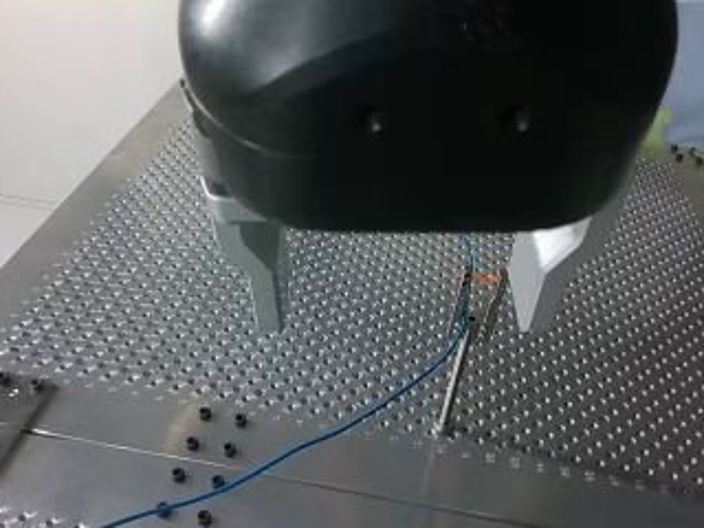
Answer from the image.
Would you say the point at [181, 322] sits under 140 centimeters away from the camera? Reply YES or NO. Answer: YES.
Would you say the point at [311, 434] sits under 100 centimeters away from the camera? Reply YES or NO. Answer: YES.
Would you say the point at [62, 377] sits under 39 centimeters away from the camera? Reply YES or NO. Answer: NO.
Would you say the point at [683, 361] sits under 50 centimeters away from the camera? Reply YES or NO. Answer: NO.
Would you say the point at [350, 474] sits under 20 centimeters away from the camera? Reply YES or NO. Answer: NO.
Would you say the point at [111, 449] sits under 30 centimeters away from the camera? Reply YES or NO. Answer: NO.
